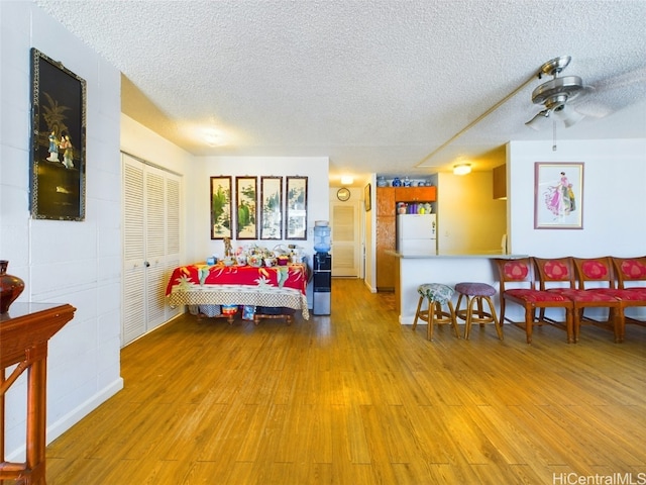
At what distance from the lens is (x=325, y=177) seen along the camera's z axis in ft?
14.9

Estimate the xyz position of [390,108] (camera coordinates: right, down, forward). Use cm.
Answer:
(67, -133, 274)

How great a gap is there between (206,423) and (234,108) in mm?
2710

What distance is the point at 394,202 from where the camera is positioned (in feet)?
19.7

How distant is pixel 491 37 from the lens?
5.79 feet

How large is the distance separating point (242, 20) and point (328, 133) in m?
1.92

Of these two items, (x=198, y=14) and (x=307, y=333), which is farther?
(x=307, y=333)

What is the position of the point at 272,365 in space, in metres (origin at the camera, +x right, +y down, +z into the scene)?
(-0.48, 1.15, 2.59)

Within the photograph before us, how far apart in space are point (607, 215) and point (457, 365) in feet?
10.6

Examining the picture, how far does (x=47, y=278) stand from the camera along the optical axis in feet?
5.26

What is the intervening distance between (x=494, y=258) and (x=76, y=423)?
4.41 metres

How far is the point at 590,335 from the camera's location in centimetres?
331

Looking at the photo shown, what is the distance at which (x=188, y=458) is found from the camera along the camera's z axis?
1.49 metres

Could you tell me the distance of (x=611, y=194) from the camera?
3.75 metres

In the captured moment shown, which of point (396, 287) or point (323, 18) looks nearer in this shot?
point (323, 18)

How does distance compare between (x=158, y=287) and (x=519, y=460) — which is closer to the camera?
(x=519, y=460)

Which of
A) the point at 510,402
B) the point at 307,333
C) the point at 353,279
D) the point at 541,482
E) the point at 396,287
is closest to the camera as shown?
the point at 541,482

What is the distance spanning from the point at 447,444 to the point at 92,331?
2.40m

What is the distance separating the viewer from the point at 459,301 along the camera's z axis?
343 cm

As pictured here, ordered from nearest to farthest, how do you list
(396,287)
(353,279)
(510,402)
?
(510,402)
(396,287)
(353,279)

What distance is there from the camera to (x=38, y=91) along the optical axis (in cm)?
152

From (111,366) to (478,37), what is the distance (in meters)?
3.44

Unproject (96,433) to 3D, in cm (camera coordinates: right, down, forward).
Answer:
(-138, 117, 168)
